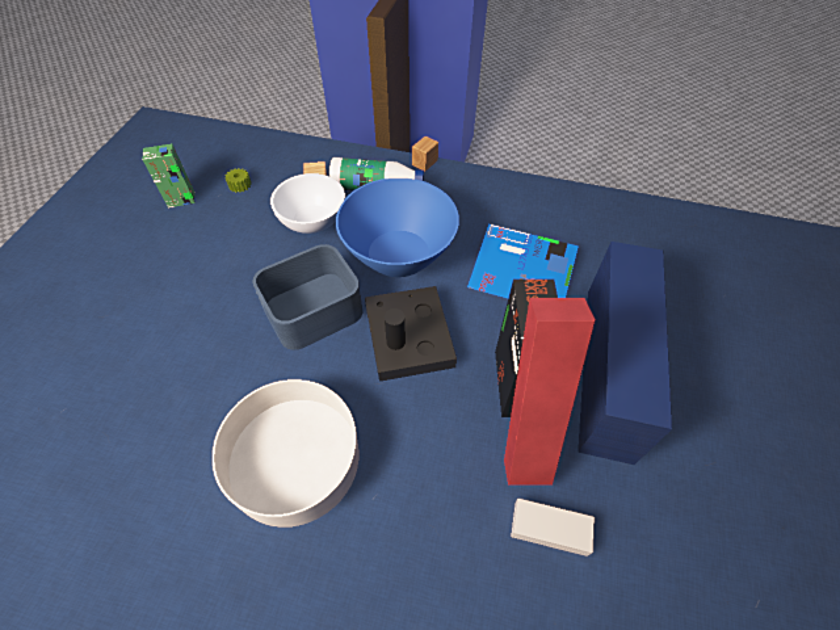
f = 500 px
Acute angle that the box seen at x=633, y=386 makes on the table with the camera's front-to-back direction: 13 degrees
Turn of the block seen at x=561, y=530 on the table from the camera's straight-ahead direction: 77 degrees
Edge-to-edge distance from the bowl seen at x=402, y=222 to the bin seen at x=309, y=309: 1.2 cm
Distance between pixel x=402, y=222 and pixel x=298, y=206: 16.4 cm
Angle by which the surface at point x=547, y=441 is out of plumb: 19 degrees
